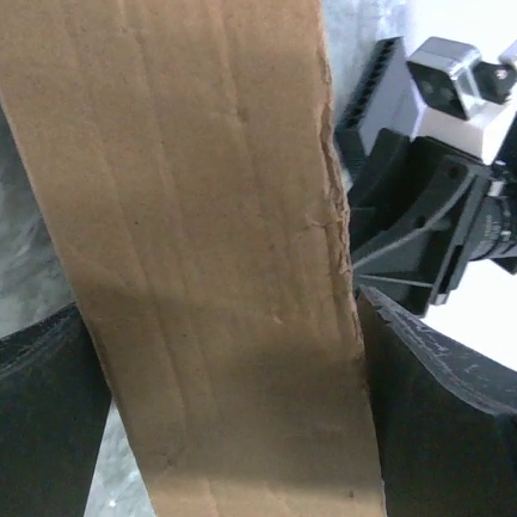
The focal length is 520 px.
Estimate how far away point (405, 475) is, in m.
0.10
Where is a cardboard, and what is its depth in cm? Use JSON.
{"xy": [155, 42], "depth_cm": 8.6}
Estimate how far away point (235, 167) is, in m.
0.09
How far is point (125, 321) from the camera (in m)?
0.11
